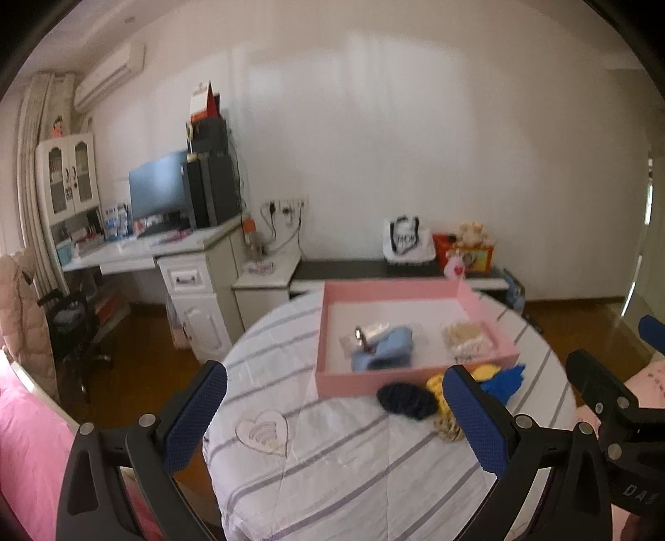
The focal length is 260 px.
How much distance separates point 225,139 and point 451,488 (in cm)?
174.6

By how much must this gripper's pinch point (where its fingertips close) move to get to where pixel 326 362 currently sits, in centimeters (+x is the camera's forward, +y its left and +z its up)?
(27.7, 1.1, -7.9)

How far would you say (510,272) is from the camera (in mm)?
1588

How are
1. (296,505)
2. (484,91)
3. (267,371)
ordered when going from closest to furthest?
(296,505), (267,371), (484,91)

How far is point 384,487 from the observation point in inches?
8.54

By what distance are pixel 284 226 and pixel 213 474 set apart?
1500 millimetres

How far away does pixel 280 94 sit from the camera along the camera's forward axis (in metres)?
1.216

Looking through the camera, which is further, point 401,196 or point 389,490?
point 401,196

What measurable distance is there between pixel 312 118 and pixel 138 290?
2085 mm

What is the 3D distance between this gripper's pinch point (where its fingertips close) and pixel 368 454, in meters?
0.201

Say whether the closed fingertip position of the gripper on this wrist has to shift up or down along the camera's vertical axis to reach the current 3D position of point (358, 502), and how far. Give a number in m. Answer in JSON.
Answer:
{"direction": "down", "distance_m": 0.182}

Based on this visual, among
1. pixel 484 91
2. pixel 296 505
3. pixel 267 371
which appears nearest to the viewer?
pixel 296 505

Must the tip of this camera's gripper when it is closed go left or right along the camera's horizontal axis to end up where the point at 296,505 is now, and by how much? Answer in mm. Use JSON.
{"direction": "left", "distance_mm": 37}

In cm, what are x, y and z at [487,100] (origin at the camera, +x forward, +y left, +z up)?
(108.0, -94.5, 116.8)

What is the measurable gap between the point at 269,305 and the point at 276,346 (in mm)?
991

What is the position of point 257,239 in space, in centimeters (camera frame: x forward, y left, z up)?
(158.6, 47.8, 32.0)

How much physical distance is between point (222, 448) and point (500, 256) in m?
1.873

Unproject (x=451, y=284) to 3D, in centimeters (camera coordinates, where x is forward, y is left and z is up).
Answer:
(54.3, -26.2, 1.3)

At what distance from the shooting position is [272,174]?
4.774ft

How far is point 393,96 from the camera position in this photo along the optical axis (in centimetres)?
117.4

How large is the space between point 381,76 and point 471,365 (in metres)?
1.556

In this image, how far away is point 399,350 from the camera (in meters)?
0.369

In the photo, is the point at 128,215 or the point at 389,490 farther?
the point at 128,215

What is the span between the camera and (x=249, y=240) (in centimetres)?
152.3

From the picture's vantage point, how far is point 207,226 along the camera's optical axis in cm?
130.5

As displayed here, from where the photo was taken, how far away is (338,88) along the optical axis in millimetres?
1179

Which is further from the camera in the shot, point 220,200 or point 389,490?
point 220,200
